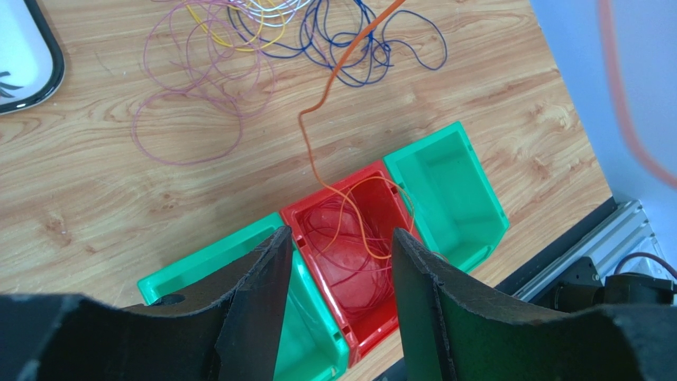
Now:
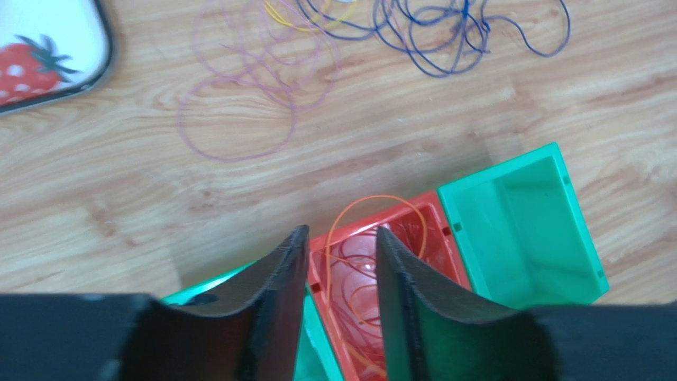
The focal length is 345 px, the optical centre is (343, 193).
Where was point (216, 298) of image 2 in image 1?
on the gripper
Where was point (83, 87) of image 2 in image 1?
[29, 102]
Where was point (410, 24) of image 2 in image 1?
[330, 46]
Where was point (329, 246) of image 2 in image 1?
[293, 219]
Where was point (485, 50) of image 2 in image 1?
[390, 64]
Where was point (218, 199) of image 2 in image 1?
[178, 200]
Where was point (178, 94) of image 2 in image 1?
[129, 107]
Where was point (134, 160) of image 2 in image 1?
[89, 170]
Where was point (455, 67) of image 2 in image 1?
[368, 79]
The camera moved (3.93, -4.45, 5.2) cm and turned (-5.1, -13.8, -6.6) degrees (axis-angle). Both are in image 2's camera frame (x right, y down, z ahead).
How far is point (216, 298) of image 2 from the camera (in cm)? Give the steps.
Match in image 1: it moves with the camera, so can't triangulate
Depth by eye ≈ 7.4 cm
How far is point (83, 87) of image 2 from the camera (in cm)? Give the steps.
Match in image 1: (29, 102)
Lens distortion: small
Corrected for the turn = (29, 102) rotated by (5.1, 13.8, 6.6) degrees = (161, 59)
Shift in x = 161 − 83 = 78 px
Pixels from centre = 161 − 343 = -182 px
Depth = (focal length × move right − pixels from centre × move ahead) / shift = (345 × 3.93 − (-182) × 5.2) / 78 = (1355.85 − (-946.4)) / 78 = 2302.25 / 78 = 29.5 cm
